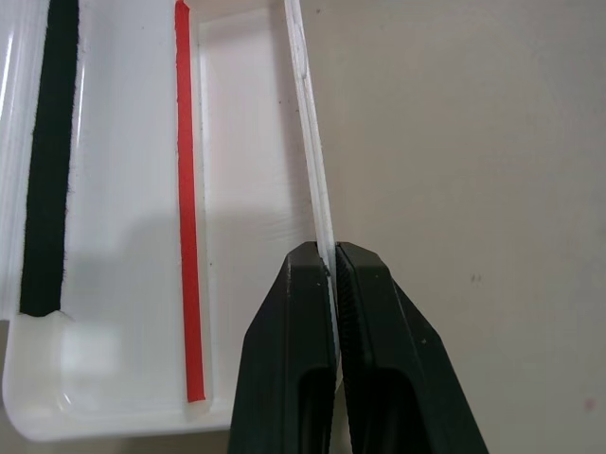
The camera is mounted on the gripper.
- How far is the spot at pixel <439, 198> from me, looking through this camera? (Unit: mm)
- About 111 mm
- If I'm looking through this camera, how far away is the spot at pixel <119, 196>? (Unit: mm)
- About 125 mm
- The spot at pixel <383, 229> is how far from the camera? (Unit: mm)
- About 110 mm
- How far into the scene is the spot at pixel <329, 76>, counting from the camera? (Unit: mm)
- About 128 mm
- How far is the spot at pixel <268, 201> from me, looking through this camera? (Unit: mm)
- About 120 mm
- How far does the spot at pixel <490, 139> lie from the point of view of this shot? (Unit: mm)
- About 114 mm
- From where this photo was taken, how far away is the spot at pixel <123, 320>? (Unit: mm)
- About 115 mm
